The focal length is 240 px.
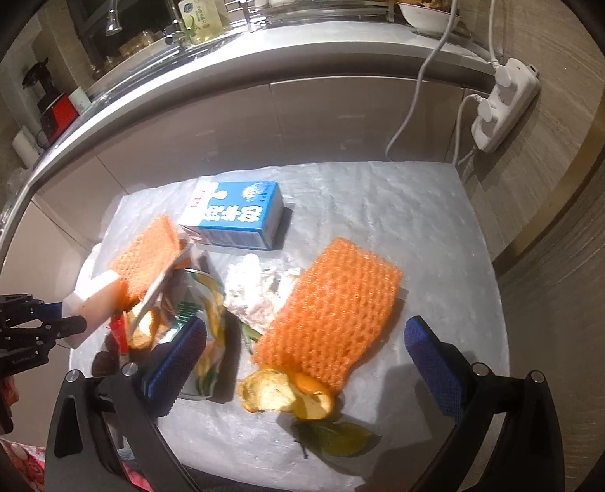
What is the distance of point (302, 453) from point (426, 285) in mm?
195

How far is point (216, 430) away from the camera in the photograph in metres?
0.17

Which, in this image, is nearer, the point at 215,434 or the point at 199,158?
the point at 215,434

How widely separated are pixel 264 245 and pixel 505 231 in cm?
34.9

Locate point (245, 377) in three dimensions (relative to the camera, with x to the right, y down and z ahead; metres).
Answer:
(-0.053, 0.120, 0.191)

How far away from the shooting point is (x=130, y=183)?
18.52 inches

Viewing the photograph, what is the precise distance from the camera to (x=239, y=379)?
19.1 cm

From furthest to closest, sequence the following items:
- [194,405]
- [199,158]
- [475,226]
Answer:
[199,158], [475,226], [194,405]

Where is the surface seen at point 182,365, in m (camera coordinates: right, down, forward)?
(-0.049, 0.048, 0.080)

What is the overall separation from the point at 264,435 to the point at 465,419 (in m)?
0.19

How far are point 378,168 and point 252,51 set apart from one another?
0.809 ft

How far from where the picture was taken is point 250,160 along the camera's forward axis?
421mm

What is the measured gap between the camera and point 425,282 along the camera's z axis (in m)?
0.21

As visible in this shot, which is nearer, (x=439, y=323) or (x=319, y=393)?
(x=319, y=393)

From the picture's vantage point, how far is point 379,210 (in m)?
0.26

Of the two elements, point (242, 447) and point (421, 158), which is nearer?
point (242, 447)

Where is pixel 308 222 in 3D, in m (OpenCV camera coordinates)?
(0.007, -0.026, 0.267)

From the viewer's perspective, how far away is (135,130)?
339 millimetres

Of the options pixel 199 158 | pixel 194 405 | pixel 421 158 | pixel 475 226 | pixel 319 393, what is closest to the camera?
pixel 319 393

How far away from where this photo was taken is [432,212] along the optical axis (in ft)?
0.82

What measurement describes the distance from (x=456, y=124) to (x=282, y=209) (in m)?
0.32

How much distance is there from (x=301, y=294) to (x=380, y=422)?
0.438 feet

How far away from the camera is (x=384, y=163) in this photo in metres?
0.30
